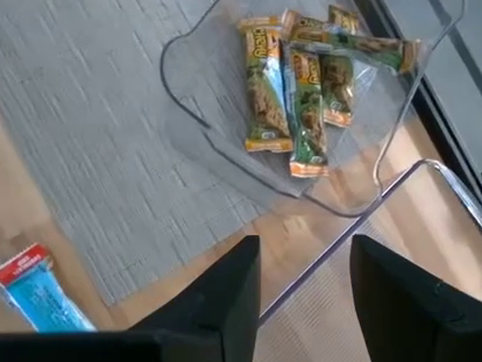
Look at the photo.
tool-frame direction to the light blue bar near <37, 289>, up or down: down
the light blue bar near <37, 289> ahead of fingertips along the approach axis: 11.3 centimetres
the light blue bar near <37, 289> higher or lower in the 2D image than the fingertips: lower
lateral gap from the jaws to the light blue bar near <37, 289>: left 16.4 centimetres
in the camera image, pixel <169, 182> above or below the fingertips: above
